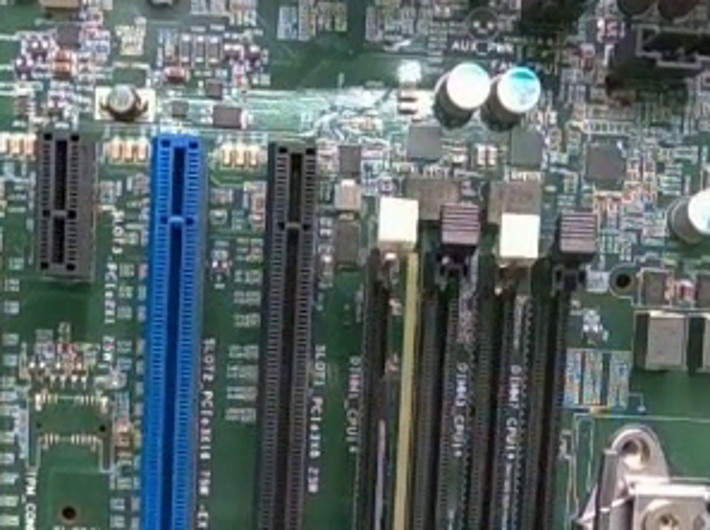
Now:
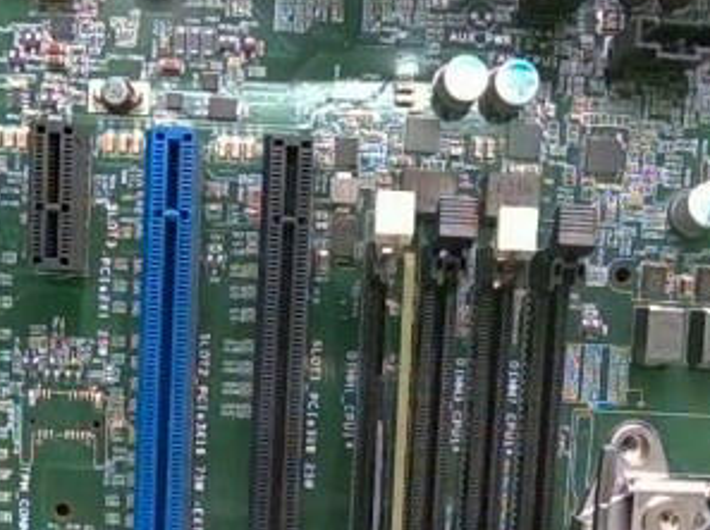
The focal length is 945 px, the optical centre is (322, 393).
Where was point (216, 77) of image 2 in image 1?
[220, 85]
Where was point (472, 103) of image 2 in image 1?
[474, 111]
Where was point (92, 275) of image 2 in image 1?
[97, 281]
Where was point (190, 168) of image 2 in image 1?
[195, 175]
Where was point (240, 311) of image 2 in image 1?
[244, 317]
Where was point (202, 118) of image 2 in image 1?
[206, 125]
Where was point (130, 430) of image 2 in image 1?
[135, 435]
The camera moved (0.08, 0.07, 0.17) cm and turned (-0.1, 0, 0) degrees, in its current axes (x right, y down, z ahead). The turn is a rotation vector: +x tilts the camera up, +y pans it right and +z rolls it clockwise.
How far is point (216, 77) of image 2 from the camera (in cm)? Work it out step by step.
In image 1: (220, 85)
Lens distortion: small
With the camera's turn undone = (220, 85) rotated by (0.1, 0, 0) degrees = (220, 83)
Disparity in y = 83 - 77 = 6 px, too small to triangulate
Depth by eye ≈ 17.0 cm
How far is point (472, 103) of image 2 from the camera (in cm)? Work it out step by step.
In image 1: (474, 111)
Lens distortion: small
With the camera's turn undone = (474, 111) rotated by (0.1, 0, 0) degrees = (474, 109)
Disparity in y = 109 - 103 = 6 px, too small to triangulate
Depth by eye ≈ 16.6 cm
